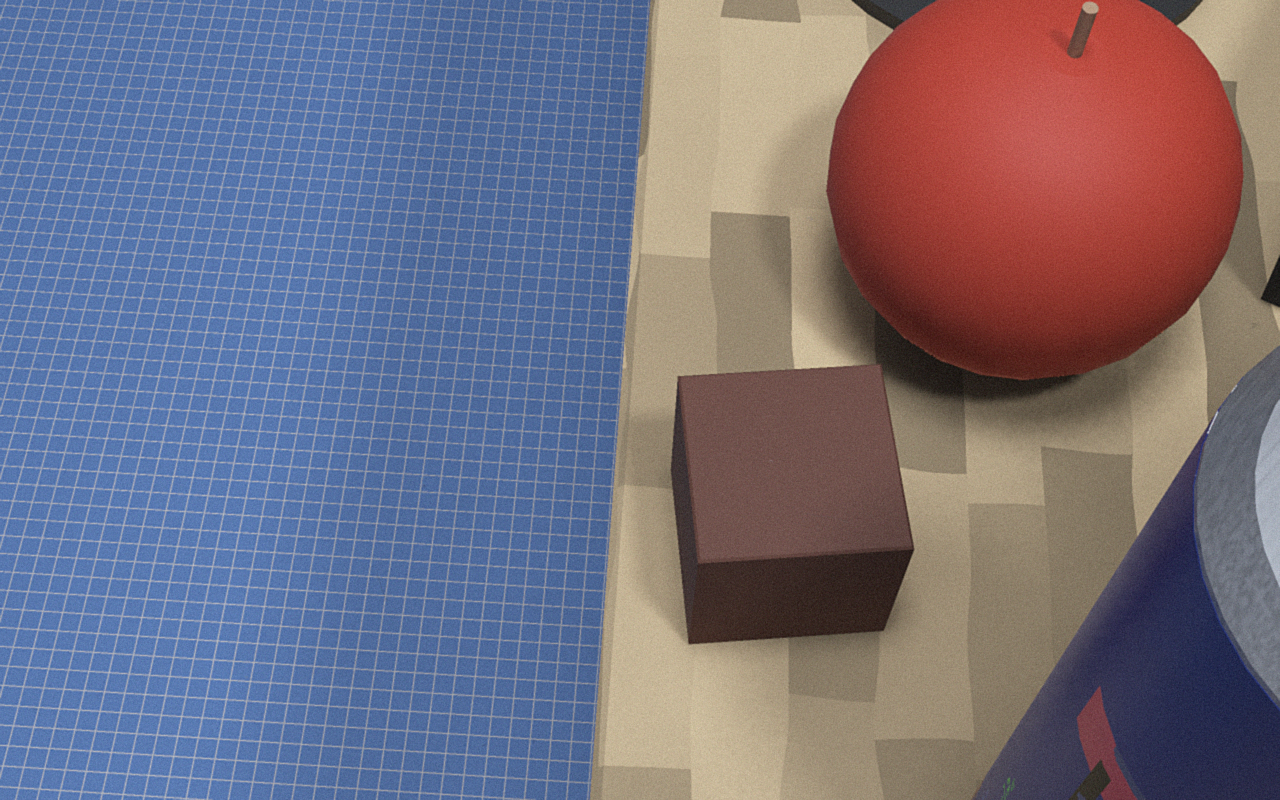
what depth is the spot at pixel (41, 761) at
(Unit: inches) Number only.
44.7
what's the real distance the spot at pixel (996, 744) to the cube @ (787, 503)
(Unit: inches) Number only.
2.2
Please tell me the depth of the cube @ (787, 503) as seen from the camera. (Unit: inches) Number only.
10.3
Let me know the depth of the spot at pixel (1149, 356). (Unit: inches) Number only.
12.5
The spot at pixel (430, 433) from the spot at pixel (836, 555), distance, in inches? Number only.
40.4
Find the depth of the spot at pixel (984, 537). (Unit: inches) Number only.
11.7
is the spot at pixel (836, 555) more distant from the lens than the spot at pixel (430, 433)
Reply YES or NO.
NO
